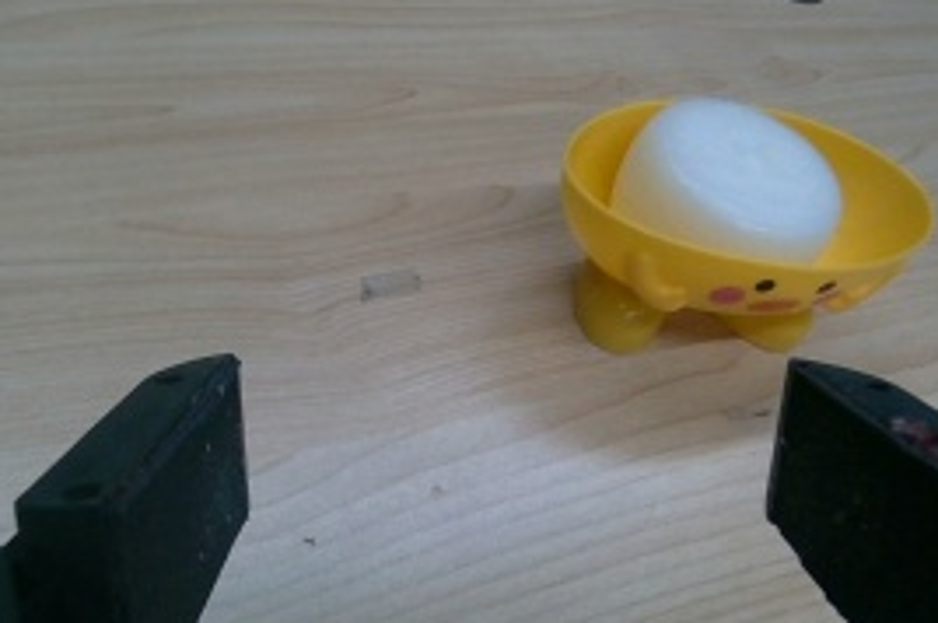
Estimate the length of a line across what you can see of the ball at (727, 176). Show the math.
Physical span ≈ 6.4 cm
Edge pixels: (632, 150), (842, 208)
Apparent span = √((842 − 632)² + (208 − 150)²) = 218 px
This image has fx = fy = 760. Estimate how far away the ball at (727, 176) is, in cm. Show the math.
Depth = focal length × physical span ÷ apparent span = 760 × 6.4 ÷ 218 = 22.3 cm
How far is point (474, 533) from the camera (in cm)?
20.8
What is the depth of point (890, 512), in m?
0.077
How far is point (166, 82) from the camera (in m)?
0.290
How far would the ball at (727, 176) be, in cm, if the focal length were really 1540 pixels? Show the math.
Depth = focal length × physical span ÷ apparent span = 1540 × 6.4 ÷ 218 = 45.2 cm
